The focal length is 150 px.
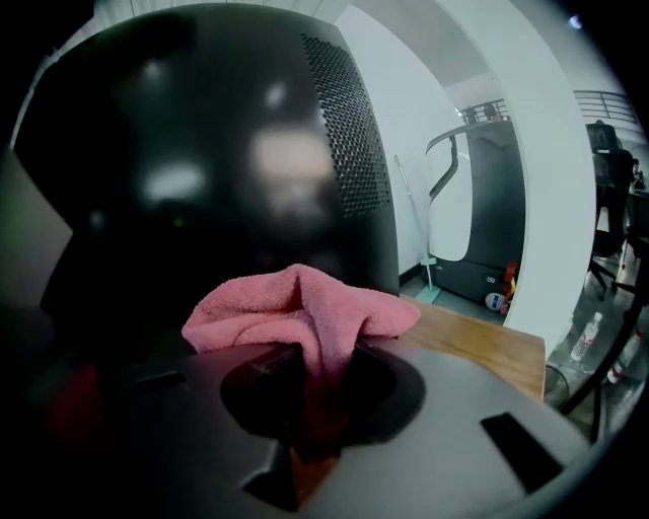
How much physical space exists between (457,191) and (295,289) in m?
1.100

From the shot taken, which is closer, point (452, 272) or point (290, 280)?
point (290, 280)

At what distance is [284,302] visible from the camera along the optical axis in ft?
0.327

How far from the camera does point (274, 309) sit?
0.325ft

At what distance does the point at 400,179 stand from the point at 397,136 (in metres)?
0.388

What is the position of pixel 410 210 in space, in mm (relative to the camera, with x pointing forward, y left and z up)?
(1099, -700, 366)

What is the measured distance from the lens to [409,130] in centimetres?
103.1

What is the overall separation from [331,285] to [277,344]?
0.162ft

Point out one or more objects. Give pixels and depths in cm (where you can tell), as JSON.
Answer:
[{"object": "cloth", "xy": [294, 315], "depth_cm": 9.9}, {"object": "glossy fridge", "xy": [202, 182]}, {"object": "perforated vent panel", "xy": [349, 122]}]

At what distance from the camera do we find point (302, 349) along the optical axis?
3.19 inches

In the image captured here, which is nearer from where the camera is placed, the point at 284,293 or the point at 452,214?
the point at 284,293

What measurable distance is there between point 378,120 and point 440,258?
1.113 metres

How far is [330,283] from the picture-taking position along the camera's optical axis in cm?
10.1

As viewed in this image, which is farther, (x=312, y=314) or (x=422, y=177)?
(x=422, y=177)

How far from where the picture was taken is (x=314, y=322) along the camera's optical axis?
9.0 centimetres

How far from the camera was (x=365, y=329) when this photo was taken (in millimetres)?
92

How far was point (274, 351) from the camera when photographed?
0.073 metres

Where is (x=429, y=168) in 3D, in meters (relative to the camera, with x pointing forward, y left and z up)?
(0.860, -0.751, 0.614)
